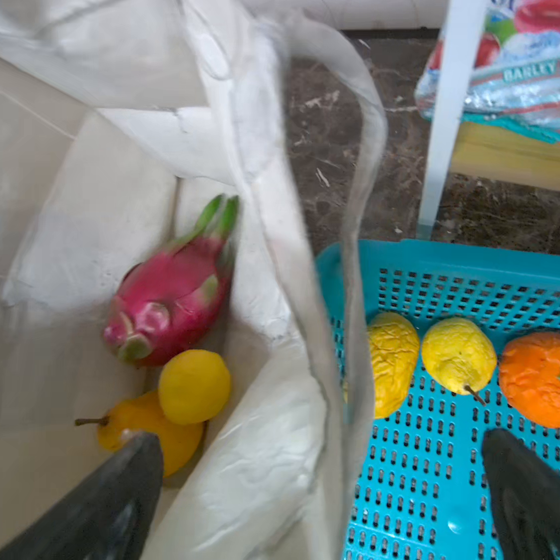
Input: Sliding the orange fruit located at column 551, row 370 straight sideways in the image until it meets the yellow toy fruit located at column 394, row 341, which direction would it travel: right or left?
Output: left
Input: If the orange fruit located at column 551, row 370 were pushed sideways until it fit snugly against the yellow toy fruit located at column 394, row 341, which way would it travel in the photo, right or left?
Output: left
